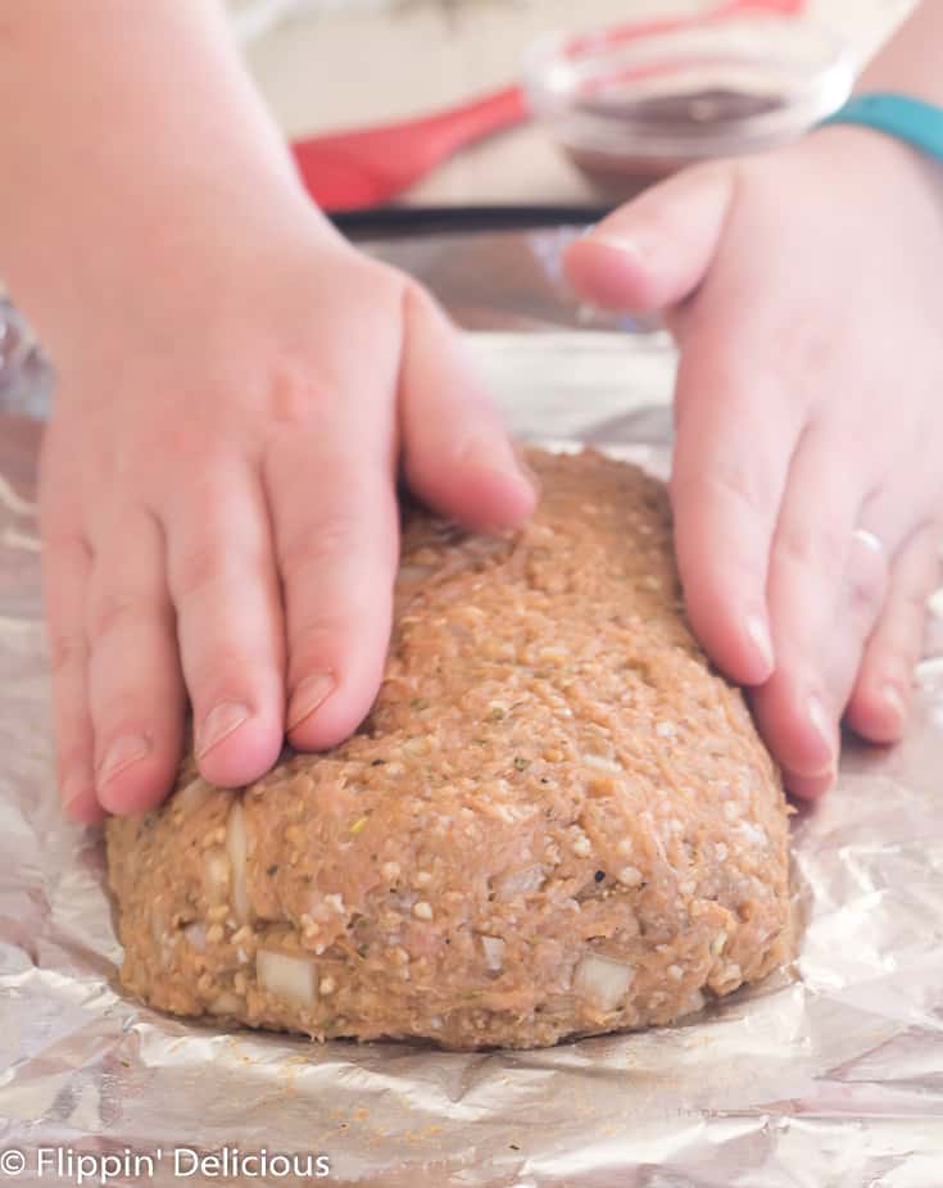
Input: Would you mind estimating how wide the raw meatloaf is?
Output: About 4.7 inches.
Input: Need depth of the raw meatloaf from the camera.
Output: About 16.2 inches.
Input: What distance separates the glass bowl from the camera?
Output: About 28.7 inches.
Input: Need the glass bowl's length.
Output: About 4.0 inches.
